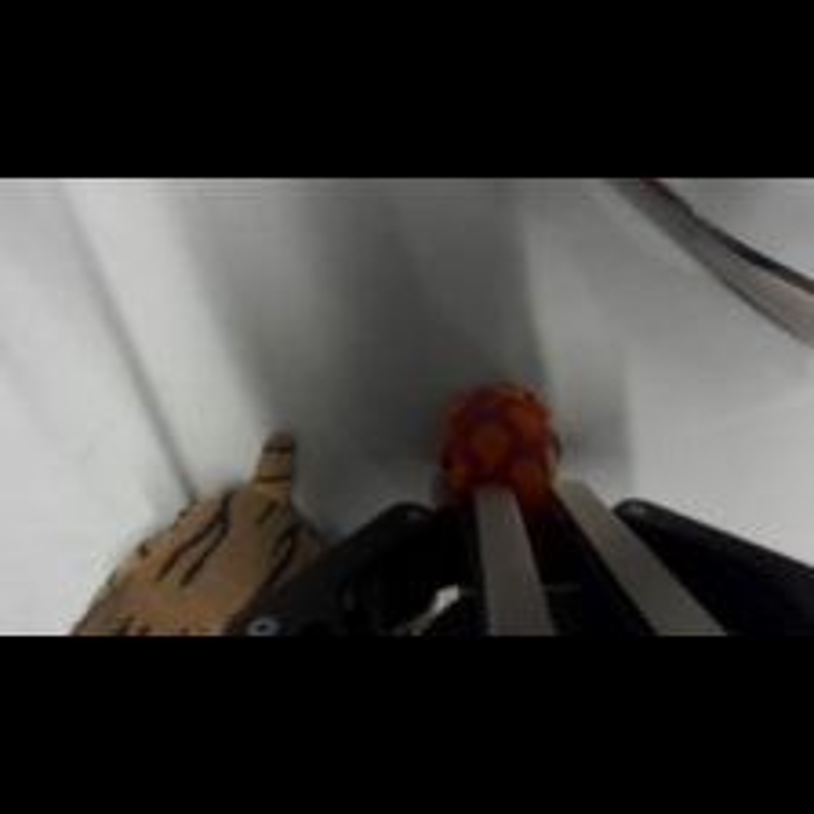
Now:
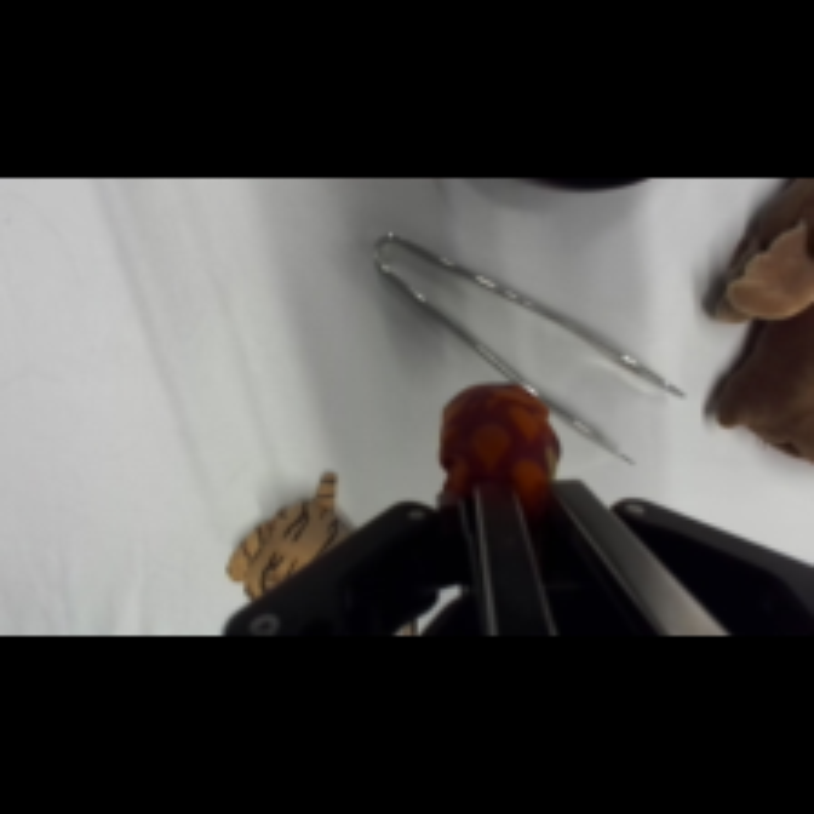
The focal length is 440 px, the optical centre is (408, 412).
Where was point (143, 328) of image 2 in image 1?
out of view
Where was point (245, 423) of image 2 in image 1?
[97, 337]
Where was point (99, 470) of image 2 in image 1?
out of view
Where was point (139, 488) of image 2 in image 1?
out of view
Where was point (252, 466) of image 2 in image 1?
[125, 429]
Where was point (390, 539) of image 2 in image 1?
on the gripper
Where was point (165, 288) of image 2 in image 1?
out of view
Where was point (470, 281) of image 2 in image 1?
out of view
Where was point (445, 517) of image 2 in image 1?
on the gripper
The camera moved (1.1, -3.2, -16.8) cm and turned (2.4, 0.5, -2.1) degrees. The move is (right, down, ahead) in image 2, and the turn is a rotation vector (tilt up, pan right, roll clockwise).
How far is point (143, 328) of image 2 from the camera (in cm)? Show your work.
In image 1: out of view, so can't triangulate
Estimated depth ≈ 30.2 cm
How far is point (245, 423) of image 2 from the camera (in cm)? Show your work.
In image 1: (97, 337)
Lens distortion: small
Without the rotation = (97, 337) rotated by (-2.4, -0.5, 2.1) degrees = (96, 344)
Parallax in x = 96 − 245 = -149 px
Pixels from centre = 96 − 408 = -312 px
Depth = (focal length × move right − pixels from centre × move ahead) ÷ parallax = (440 × 1.1 − (-312) × (-16.8)) ÷ (-149) = (484 − 5241.6) ÷ (-149) = -4757.6 ÷ (-149) = 31.9 cm
